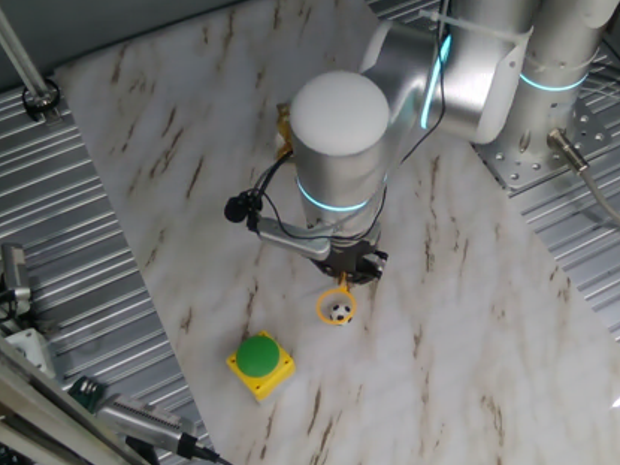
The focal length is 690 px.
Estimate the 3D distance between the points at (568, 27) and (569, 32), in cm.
0.9
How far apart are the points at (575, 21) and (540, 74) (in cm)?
11.6
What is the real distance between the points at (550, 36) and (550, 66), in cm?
5.6
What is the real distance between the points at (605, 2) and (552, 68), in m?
0.136
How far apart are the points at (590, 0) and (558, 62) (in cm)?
13.1
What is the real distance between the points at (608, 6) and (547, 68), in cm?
12.8
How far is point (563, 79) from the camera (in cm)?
107.1
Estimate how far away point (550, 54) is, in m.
1.027
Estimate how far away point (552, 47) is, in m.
1.015
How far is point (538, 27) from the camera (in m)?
1.008
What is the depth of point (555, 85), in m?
1.082
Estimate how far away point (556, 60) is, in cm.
103.4
